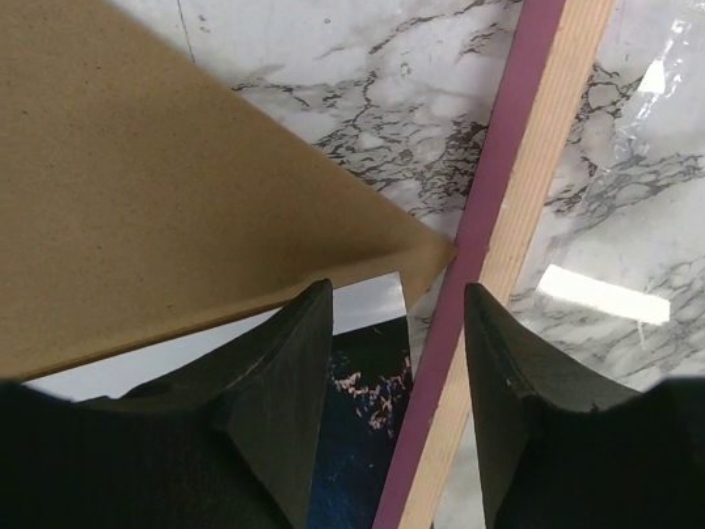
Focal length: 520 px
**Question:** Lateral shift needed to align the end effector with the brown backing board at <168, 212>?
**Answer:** Left by 6.0cm.

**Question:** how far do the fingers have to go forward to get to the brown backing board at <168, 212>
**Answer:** 0.8cm.

